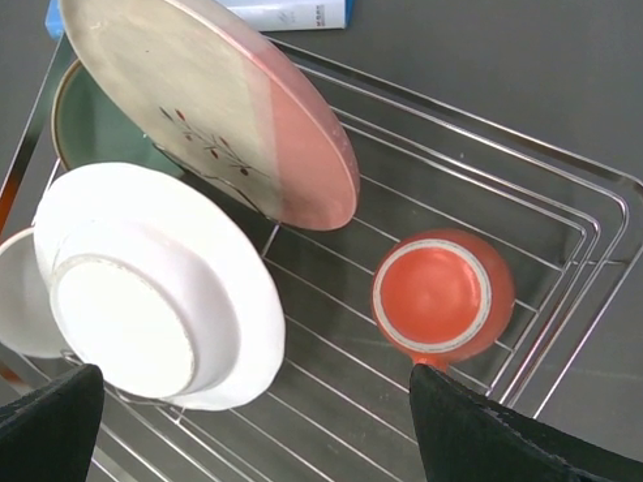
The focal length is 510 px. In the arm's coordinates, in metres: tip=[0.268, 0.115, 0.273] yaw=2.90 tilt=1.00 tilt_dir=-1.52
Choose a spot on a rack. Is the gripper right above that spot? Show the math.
Rack: pixel (624, 198)
Going straight down, the gripper lands at: (398, 352)
Error right in the image ≈ 0.147 m
Error up in the image ≈ 0.104 m
Image right, in the arm's axes = (cos(yaw), sin(yaw)) = (cos(2.90), sin(2.90)) = (-0.971, 0.239)
Image up, in the arm's axes = (-sin(yaw), cos(yaw)) = (-0.239, -0.971)
Move = error right × image right + error up × image up = 0.147 × (-0.971, 0.239) + 0.104 × (-0.239, -0.971) = (-0.168, -0.066) m
Target = tip + move = (0.268, 0.115) + (-0.168, -0.066) = (0.100, 0.049) m
Distance to move = √((-0.168)² + (-0.066)²) = 0.180 m
Lined up (within 0.02 m)? 0.180 ≥ 0.02, so no
